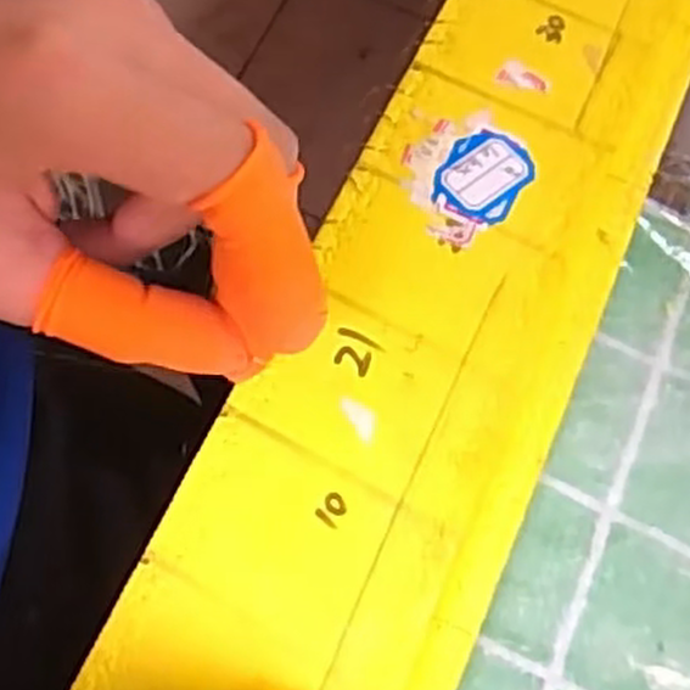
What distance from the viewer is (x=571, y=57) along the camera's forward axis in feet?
0.99

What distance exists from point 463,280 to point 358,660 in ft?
0.34

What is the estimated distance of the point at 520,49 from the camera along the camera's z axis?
30.0 centimetres

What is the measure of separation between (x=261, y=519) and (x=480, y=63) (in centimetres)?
15.4

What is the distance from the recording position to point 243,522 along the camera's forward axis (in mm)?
242

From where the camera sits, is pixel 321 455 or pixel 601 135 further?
pixel 601 135

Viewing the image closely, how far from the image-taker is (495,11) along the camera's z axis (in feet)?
1.00

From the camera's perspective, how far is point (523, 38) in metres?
0.30

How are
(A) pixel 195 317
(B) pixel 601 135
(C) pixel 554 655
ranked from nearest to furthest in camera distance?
(A) pixel 195 317 → (C) pixel 554 655 → (B) pixel 601 135

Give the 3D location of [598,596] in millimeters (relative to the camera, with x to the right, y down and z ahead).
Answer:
(65, 65, 275)

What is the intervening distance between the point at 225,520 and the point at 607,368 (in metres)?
0.13

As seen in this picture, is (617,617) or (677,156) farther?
(677,156)

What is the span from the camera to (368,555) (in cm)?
24.2

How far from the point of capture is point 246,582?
0.24 meters

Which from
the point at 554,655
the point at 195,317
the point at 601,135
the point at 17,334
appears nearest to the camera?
the point at 195,317

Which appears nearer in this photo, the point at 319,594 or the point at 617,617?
the point at 319,594

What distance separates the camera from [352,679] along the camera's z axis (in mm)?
234

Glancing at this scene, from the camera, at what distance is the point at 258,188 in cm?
19.3

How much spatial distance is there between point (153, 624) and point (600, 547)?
0.12 metres

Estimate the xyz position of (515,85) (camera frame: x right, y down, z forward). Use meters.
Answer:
(0.051, -0.079, 0.295)

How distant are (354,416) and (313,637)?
0.05 meters

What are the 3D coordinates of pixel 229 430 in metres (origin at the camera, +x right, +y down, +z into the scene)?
(-0.030, 0.021, 0.249)

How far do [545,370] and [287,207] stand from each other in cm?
10.3
